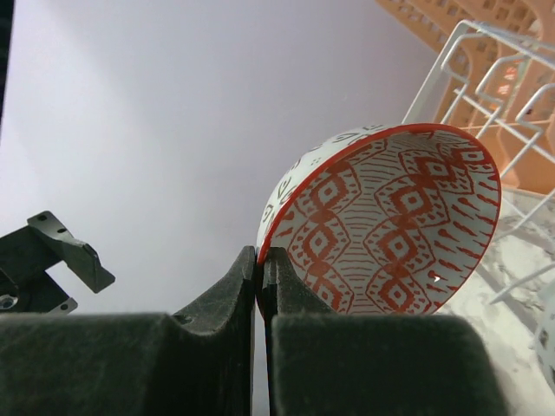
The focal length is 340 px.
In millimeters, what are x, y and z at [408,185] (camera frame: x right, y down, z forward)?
(68, -12, 180)

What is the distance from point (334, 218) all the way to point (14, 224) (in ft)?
2.744

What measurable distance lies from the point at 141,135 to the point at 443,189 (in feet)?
2.085

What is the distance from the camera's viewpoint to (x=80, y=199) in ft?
2.367

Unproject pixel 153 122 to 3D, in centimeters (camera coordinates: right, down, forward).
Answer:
(-24.8, -17.2, 67.4)

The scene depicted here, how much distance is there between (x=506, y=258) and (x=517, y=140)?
0.152m

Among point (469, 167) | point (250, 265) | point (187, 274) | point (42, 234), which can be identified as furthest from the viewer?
point (187, 274)

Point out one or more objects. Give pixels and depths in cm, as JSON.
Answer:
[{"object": "red-patterned bowl", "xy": [389, 220], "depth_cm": 18.7}]

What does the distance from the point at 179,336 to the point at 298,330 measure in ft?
0.042

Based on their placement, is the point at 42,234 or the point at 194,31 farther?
the point at 194,31

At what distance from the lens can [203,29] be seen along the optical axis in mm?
630

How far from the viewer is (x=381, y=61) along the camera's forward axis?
1.997 ft

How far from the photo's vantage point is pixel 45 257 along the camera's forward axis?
12.60 inches

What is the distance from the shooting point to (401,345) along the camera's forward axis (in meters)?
0.032

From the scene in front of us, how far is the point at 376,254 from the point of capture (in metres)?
0.190

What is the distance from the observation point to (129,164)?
69.5 cm

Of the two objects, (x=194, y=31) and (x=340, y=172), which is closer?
(x=340, y=172)

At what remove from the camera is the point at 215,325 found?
67mm
